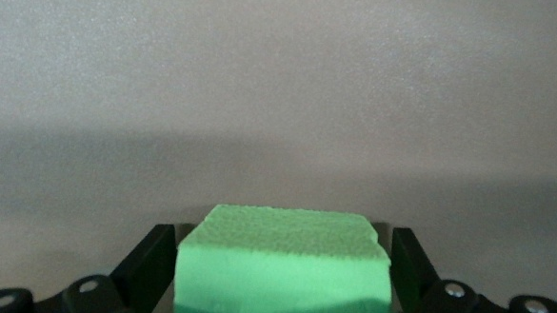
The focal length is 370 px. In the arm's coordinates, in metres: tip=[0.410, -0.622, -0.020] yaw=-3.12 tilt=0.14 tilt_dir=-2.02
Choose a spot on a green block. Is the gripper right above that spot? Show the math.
Green block: pixel (284, 264)
Going straight down, the gripper lands at: (284, 246)
Offset right in the picture: about 0.000 m
Offset up in the picture: about 0.014 m (measured parallel to the ground, though from here the point appears below the landing spot)
Picture right, in the arm's axes = (cos(yaw), sin(yaw)) = (cos(-3.12), sin(-3.12)) = (-1.000, -0.022)
Picture up, in the arm's axes = (-sin(yaw), cos(yaw)) = (0.022, -1.000)
Move = offset right * picture right + offset up * picture up = 0.000 * (-1.000, -0.022) + 0.014 * (0.022, -1.000) = (0.000, -0.014) m
Target = tip + move = (0.410, -0.622) + (0.000, -0.014) = (0.410, -0.636) m
Length of the move = sqrt(0.000^2 + (-0.014)^2) = 0.014 m
Lined up (within 0.02 m)? 0.014 < 0.02, so yes
